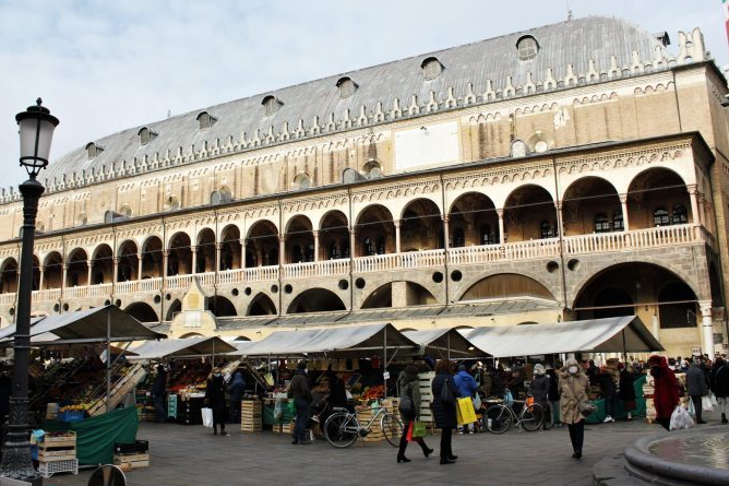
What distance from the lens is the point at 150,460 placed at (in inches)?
473

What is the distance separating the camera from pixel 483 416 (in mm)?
16436

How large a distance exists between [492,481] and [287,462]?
4.00 metres

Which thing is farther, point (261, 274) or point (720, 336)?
point (261, 274)

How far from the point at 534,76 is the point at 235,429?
23.0 metres

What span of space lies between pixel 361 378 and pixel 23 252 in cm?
1149

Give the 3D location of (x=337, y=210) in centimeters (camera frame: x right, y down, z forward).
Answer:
(-129, -158, 3262)

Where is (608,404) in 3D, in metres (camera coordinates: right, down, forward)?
(6.36, 4.21, 17.75)

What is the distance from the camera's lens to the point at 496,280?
28.4 metres

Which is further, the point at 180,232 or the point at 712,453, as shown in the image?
the point at 180,232

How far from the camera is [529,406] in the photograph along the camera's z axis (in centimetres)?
1649

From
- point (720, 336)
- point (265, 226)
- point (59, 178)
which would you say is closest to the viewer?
point (720, 336)

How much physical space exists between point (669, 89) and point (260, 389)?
21611 mm

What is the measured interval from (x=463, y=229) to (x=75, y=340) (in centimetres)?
2219

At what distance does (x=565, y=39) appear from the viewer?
34.0 meters

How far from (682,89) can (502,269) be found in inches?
438

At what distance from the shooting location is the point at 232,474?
10328 millimetres

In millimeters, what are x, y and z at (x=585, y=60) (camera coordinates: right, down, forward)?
(10480, -8648, 32399)

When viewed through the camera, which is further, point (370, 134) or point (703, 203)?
point (370, 134)

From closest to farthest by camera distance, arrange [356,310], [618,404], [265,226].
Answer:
[618,404], [356,310], [265,226]

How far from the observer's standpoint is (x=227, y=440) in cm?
1536

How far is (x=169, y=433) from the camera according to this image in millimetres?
17230

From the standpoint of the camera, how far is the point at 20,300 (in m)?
7.38
